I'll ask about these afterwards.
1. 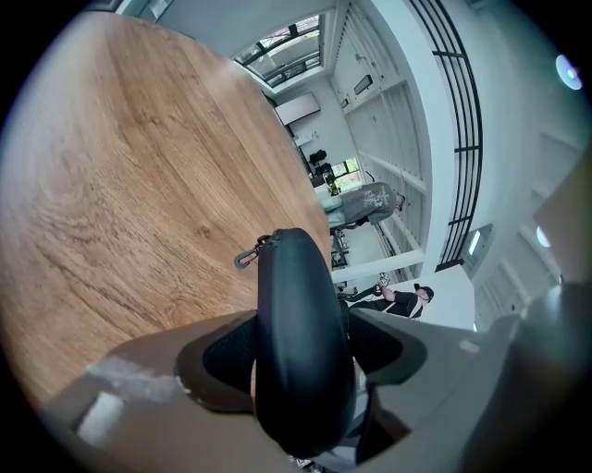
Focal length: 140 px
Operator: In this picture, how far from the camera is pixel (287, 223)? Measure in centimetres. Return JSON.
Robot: {"answer_cm": 35.5}
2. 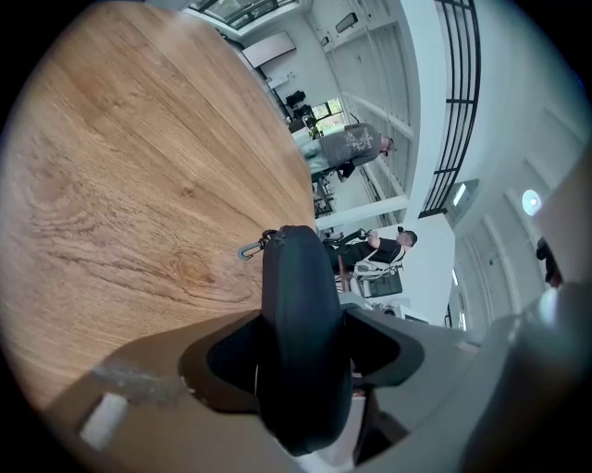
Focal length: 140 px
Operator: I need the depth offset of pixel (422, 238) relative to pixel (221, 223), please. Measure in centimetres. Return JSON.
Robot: {"answer_cm": 249.1}
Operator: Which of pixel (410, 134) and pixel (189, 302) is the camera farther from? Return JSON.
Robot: {"answer": "pixel (410, 134)"}
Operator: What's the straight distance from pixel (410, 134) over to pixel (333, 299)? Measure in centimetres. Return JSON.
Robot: {"answer_cm": 306.9}
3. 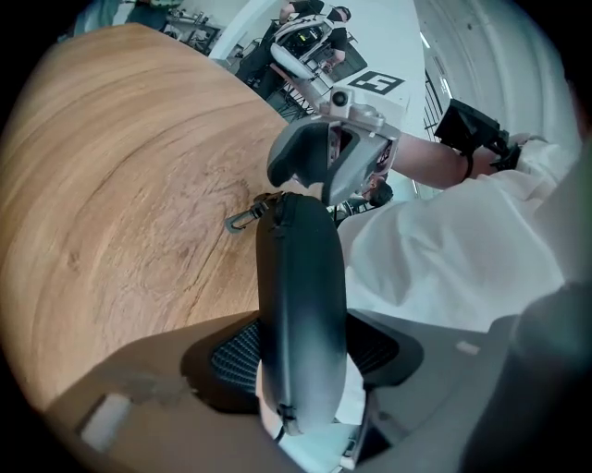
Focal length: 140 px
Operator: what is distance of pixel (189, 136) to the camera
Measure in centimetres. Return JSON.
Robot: {"answer_cm": 13.4}
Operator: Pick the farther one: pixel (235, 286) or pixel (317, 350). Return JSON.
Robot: {"answer": "pixel (235, 286)"}
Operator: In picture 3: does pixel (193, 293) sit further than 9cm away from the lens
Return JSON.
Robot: {"answer": true}
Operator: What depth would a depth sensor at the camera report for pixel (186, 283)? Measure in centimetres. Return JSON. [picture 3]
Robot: {"answer_cm": 10.8}
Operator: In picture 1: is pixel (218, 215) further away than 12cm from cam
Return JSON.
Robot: {"answer": true}
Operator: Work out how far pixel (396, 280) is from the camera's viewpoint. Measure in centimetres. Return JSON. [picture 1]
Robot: {"answer_cm": 353.1}
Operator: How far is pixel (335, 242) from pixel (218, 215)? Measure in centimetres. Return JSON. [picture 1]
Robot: {"answer_cm": 278.3}
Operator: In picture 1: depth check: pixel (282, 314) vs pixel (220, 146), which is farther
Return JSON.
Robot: {"answer": "pixel (220, 146)"}
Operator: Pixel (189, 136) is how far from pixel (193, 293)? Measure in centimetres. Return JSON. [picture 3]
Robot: {"answer_cm": 20.0}
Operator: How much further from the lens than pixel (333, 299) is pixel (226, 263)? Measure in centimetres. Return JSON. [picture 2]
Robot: {"answer_cm": 7.6}
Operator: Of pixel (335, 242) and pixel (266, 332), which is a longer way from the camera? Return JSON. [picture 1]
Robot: {"answer": "pixel (335, 242)"}
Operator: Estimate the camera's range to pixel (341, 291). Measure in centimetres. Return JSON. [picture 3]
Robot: {"answer_cm": 8.1}
